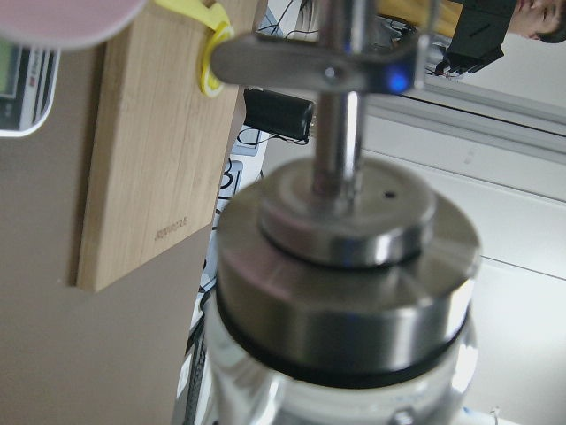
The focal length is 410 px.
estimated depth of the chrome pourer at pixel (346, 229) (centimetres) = 16
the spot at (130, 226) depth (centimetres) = 33
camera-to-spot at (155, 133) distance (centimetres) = 33
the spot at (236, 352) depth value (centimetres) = 19
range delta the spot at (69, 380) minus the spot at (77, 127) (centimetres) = 8
